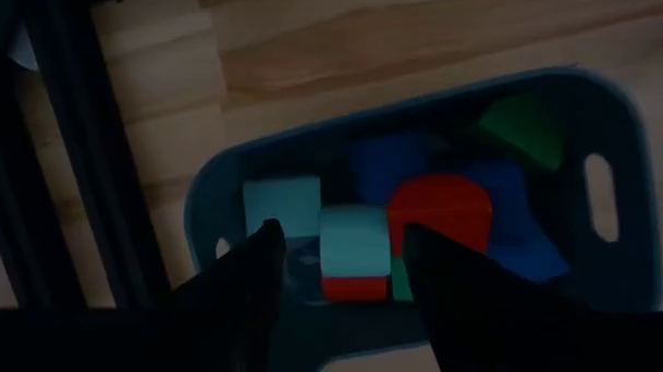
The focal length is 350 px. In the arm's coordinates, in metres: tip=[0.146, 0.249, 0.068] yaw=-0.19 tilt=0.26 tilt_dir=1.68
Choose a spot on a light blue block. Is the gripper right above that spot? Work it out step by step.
Light blue block: pixel (354, 234)
Going straight down, the gripper lands at: (348, 213)
Gap right in the image ≈ 0.003 m
Gap up in the image ≈ -0.009 m
Image right, in the arm's axes = (cos(yaw), sin(yaw)) = (cos(-0.19), sin(-0.19)) = (0.982, -0.189)
Image up, in the arm's axes = (-sin(yaw), cos(yaw)) = (0.189, 0.982)
Move = gap right * image right + gap up * image up = 0.003 * (0.982, -0.189) + (-0.009) * (0.189, 0.982) = (0.001, -0.009) m
Goal = tip + move = (0.146, 0.249) + (0.001, -0.009) = (0.147, 0.240) m
Length of the move = sqrt(0.001^2 + (-0.009)^2) = 0.009 m
Lined up (within 0.02 m)? 0.009 < 0.02, so yes
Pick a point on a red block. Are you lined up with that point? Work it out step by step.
Red block: pixel (439, 201)
Going straight down, the gripper lands at: (348, 213)
Gap right in the image ≈ 0.035 m
Gap up in the image ≈ 0.008 m
Image right, in the arm's axes = (cos(yaw), sin(yaw)) = (cos(-0.19), sin(-0.19)) = (0.982, -0.189)
Image up, in the arm's axes = (-sin(yaw), cos(yaw)) = (0.189, 0.982)
Move = gap right * image right + gap up * image up = 0.035 * (0.982, -0.189) + 0.008 * (0.189, 0.982) = (0.036, 0.001) m
Goal = tip + move = (0.146, 0.249) + (0.036, 0.001) = (0.182, 0.250) m
Length of the move = sqrt(0.036^2 + 0.001^2) = 0.036 m
Lined up (within 0.02 m)? 0.036 >= 0.02, so no
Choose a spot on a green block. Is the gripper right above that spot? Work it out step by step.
Green block: pixel (514, 126)
Going straight down, the gripper lands at: (348, 213)
Gap right in the image ≈ 0.063 m
Gap up in the image ≈ 0.037 m
Image right, in the arm's axes = (cos(yaw), sin(yaw)) = (cos(-0.19), sin(-0.19)) = (0.982, -0.189)
Image up, in the arm's axes = (-sin(yaw), cos(yaw)) = (0.189, 0.982)
Move = gap right * image right + gap up * image up = 0.063 * (0.982, -0.189) + 0.037 * (0.189, 0.982) = (0.069, 0.024) m
Goal = tip + move = (0.146, 0.249) + (0.069, 0.024) = (0.215, 0.273) m
Length of the move = sqrt(0.069^2 + 0.024^2) = 0.073 m
Lined up (within 0.02 m)? 0.073 >= 0.02, so no
